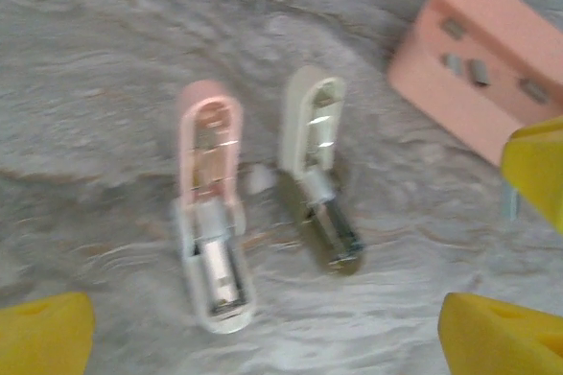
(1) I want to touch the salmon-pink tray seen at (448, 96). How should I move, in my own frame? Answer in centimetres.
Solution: 12.3 right; 1.0 up; 18.2 forward
